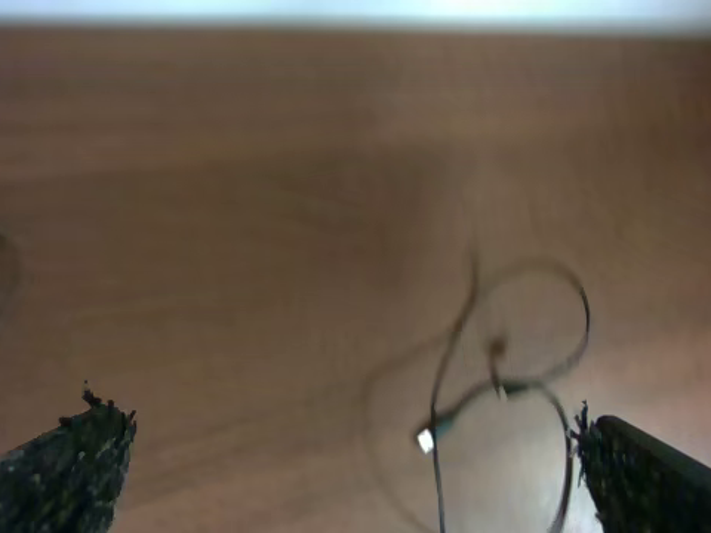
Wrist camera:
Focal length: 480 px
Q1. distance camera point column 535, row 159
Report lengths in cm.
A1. Approx. 56.5 cm

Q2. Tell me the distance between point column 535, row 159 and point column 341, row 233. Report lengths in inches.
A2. Approx. 10.4 in

